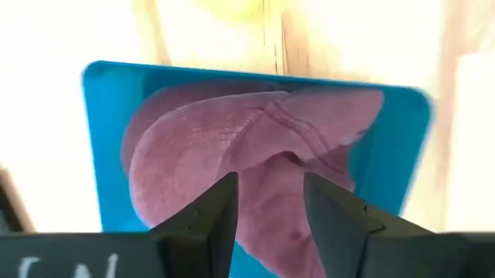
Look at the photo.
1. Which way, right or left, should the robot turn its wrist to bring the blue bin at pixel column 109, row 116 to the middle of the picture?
left
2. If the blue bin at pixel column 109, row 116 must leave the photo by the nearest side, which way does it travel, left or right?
left
